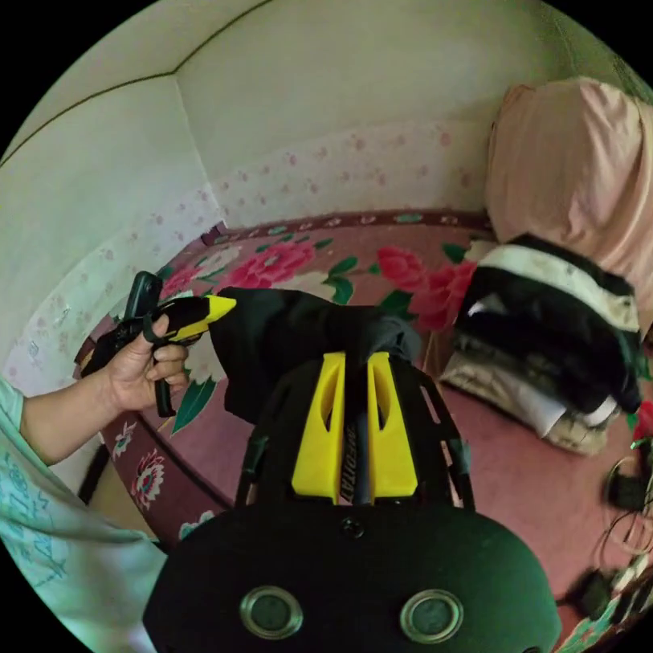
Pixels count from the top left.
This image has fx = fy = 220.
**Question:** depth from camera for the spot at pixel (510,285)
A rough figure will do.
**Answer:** 11 in

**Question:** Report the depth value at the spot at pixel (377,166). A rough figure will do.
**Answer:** 52 in

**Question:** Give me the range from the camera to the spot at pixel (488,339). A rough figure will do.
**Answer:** 13 in

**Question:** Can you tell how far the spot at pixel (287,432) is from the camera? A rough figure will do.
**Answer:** 3 in

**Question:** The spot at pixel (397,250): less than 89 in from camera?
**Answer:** yes

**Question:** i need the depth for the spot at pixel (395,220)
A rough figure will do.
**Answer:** 51 in

